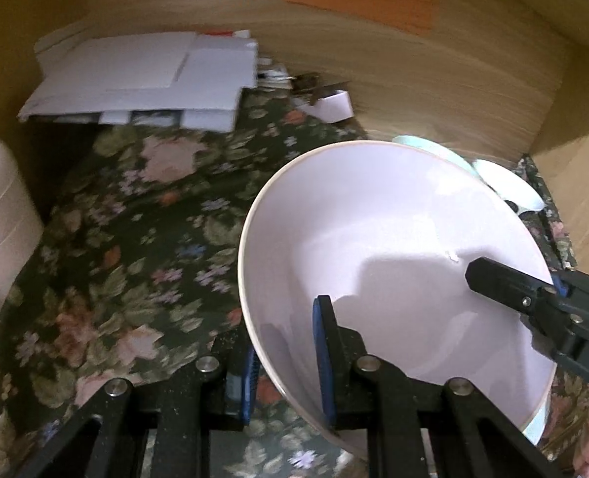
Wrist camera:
point-to-point distance the surface at [481, 14]–the surface at [408, 123] ... 22.2 centimeters
which farther the surface at [264, 223] or the surface at [408, 123] ... the surface at [408, 123]
the surface at [191, 20] distance from lens ... 28.6 centimeters
the surface at [481, 14] depth ... 28.1 centimeters
